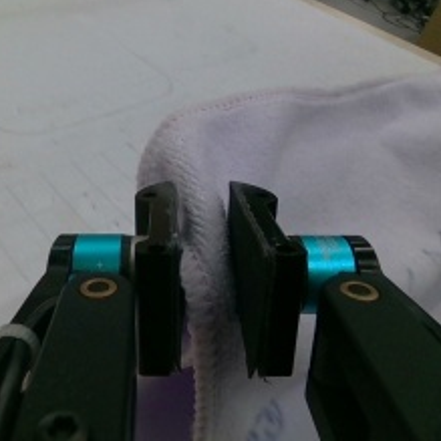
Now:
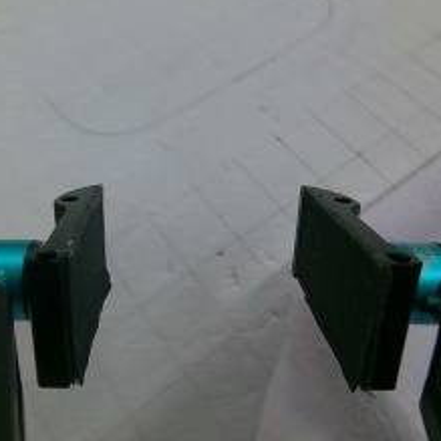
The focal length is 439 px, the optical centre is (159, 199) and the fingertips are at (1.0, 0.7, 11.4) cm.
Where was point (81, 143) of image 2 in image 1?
[0, 136]
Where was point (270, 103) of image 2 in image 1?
[127, 128]
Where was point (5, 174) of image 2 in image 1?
out of view
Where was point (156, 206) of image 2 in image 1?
[48, 170]
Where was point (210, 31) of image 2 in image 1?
[92, 88]
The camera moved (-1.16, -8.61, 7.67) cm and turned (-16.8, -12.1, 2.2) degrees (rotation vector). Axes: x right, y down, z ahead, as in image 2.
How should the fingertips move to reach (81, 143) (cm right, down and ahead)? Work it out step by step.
Match in image 1: (0, 136)
Lens distortion: small
Corrected for the turn = (0, 136) rotated by (16.8, 12.1, -2.2) degrees = (85, 7)
Shift in y = 7 - 143 = -136 px
Pixels from centre = 7 - 199 = -192 px
Depth = (focal length * move down - pixels from centre * move ahead) / shift = (439 * (-8.61) - (-192) * 7.67) / (-136) = (-3779.79 - (-1472.64)) / (-136) = -2307.15 / (-136) = 17.0 cm
Right of the camera = (x - centre x) * depth / focal length = (81 - 159) * 17.0 / 439 = -3.0 cm
Down from the camera = (y - centre y) * depth / focal length = (143 - 199) * 17.0 / 439 = -2.2 cm
From the fingertips = (right, down, depth) - fingertips = (-3.0, -2.2, 17.0) - (1.0, 0.7, 11.4) = (-4.0, -2.9, 5.6) cm
Between the fingers? no
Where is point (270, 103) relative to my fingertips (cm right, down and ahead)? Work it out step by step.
Match in image 1: (127, 128)
Lens distortion: small
Corrected for the turn = (127, 128) rotated by (16.8, 12.1, -2.2) degrees = (217, -17)
Shift in y = -17 - 103 = -120 px
Pixels from centre = -17 - 199 = -216 px
Depth = (focal length * move down - pixels from centre * move ahead) / shift = (439 * (-8.61) - (-216) * 7.67) / (-120) = (-3779.79 - (-1656.72)) / (-120) = -2123.07 / (-120) = 17.7 cm
Right of the camera = (x - centre x) * depth / focal length = (270 - 159) * 17.7 / 439 = 4.5 cm
Down from the camera = (y - centre y) * depth / focal length = (103 - 199) * 17.7 / 439 = -3.9 cm
From the fingertips = (right, down, depth) - fingertips = (4.5, -3.9, 17.7) - (1.0, 0.7, 11.4) = (3.5, -4.6, 6.3) cm
Between the fingers? no
